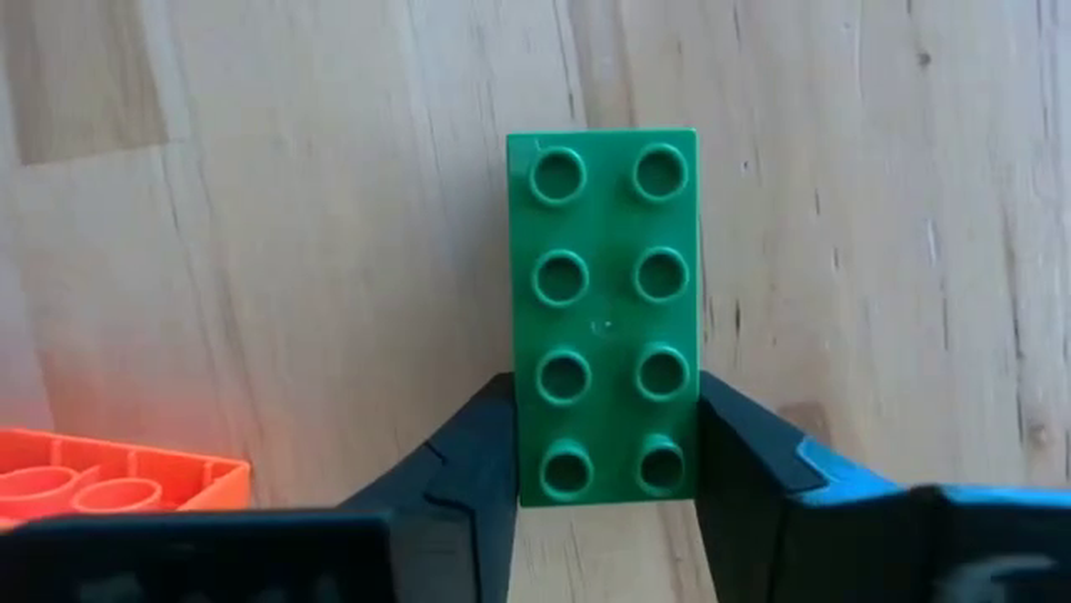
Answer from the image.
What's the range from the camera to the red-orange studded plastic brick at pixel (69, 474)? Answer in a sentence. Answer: The distance between the lens and the red-orange studded plastic brick at pixel (69, 474) is 10.2 cm.
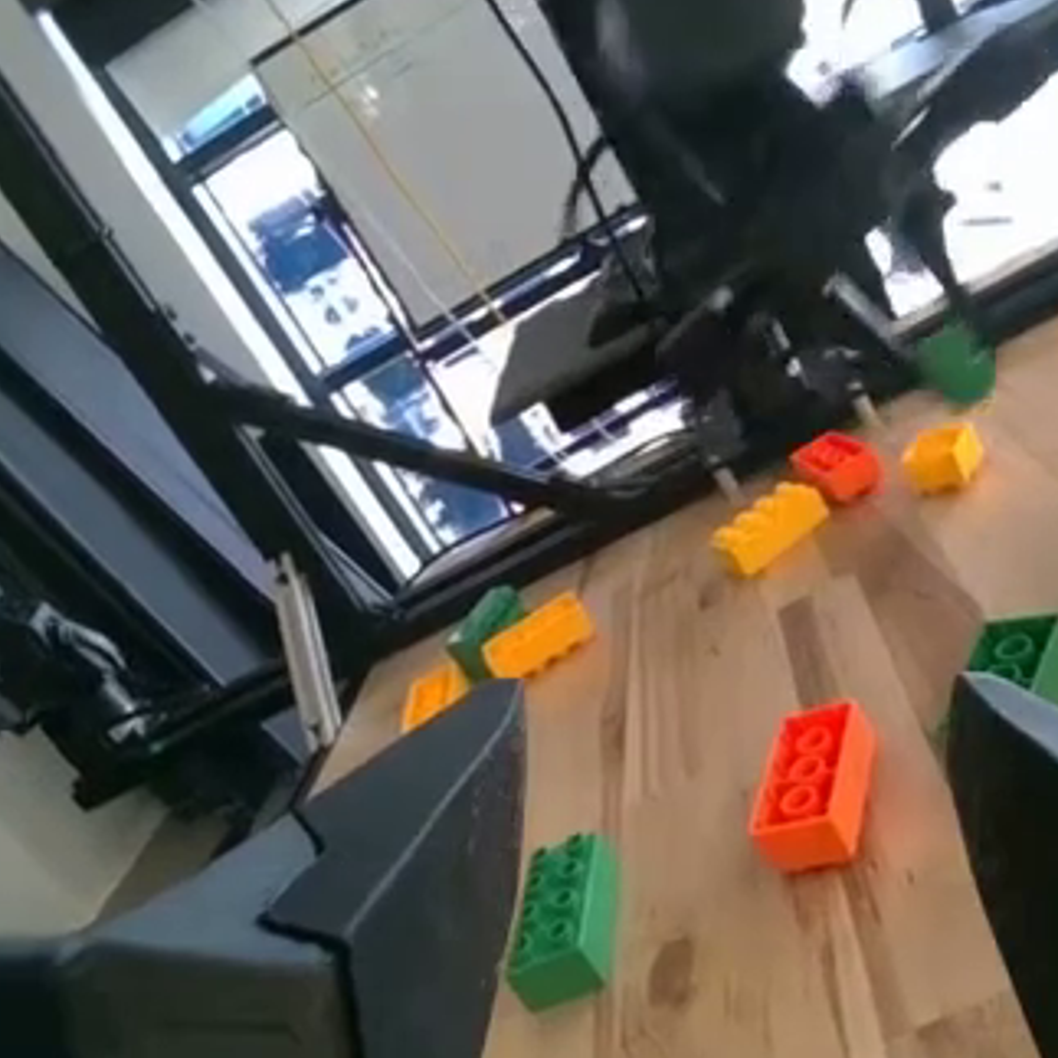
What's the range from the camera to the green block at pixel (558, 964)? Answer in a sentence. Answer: The distance between the lens and the green block at pixel (558, 964) is 37.1 cm.
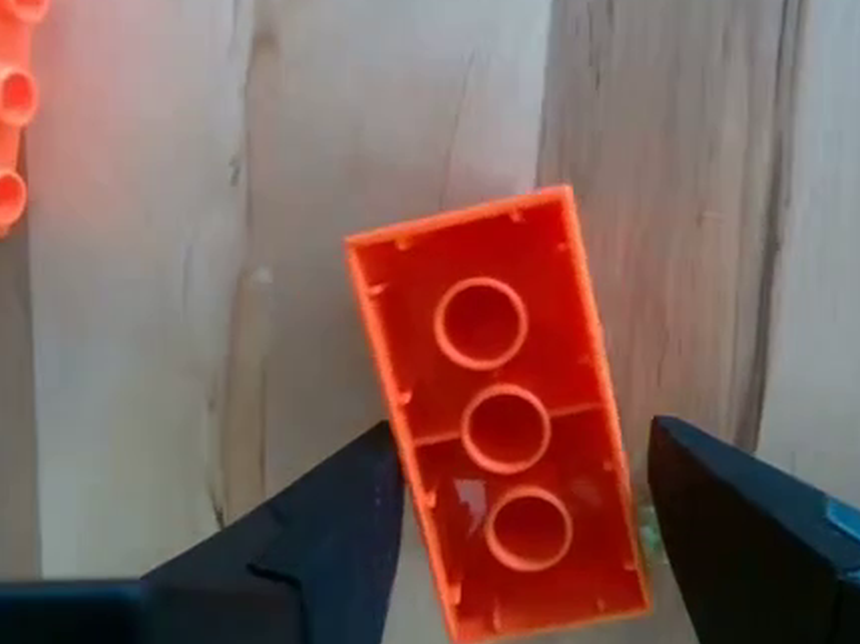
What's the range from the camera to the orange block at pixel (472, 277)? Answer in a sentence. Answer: The distance between the lens and the orange block at pixel (472, 277) is 9.2 cm.
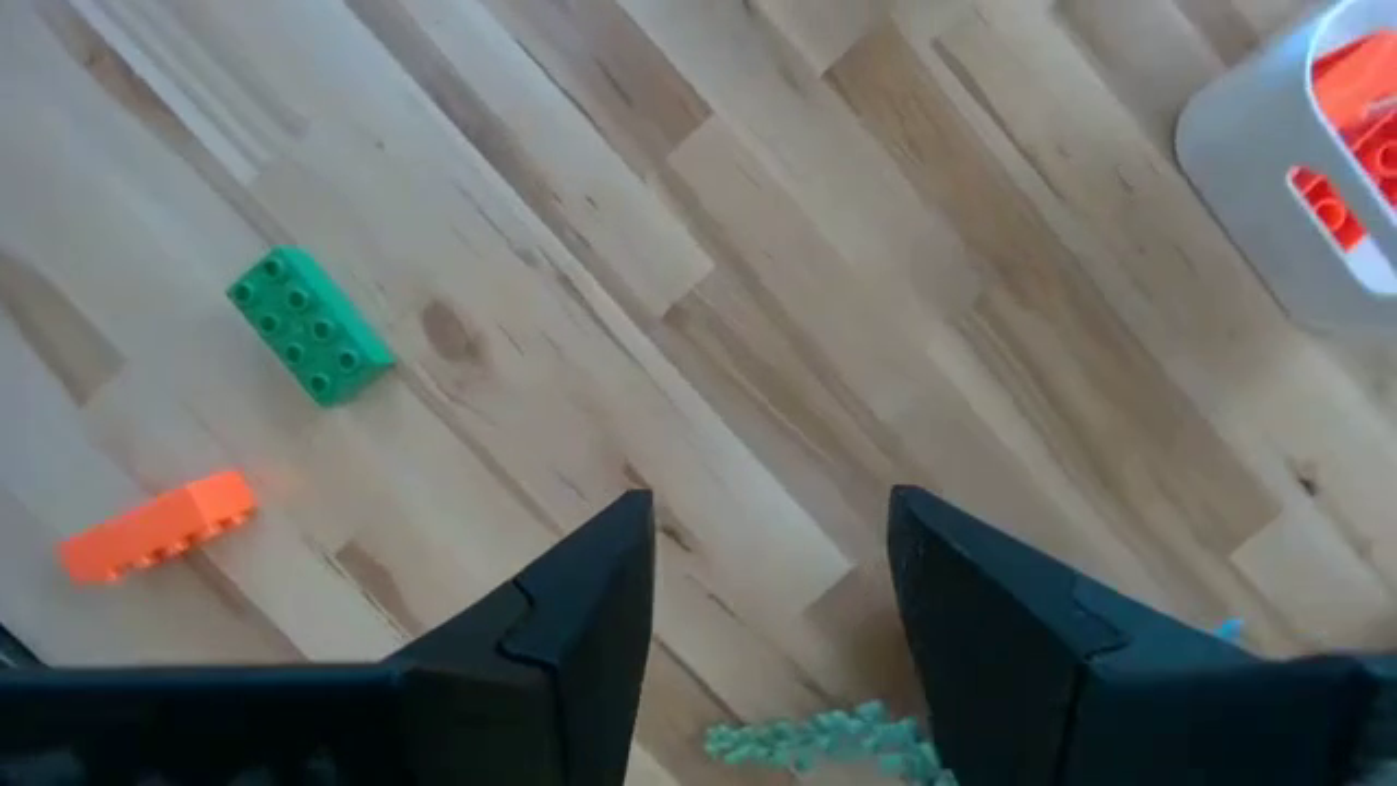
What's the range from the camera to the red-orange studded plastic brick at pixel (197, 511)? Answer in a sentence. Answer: The distance between the lens and the red-orange studded plastic brick at pixel (197, 511) is 29.4 cm.
